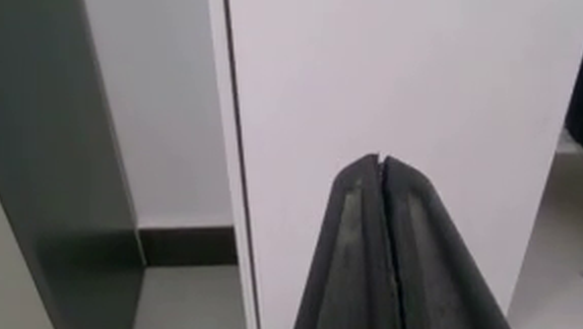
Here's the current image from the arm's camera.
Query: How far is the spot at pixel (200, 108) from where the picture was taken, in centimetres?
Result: 91.5 cm
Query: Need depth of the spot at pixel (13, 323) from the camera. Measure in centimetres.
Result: 69.7 cm
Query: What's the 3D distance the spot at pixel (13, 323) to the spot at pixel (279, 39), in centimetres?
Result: 43.1 cm
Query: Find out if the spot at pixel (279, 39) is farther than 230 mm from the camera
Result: yes
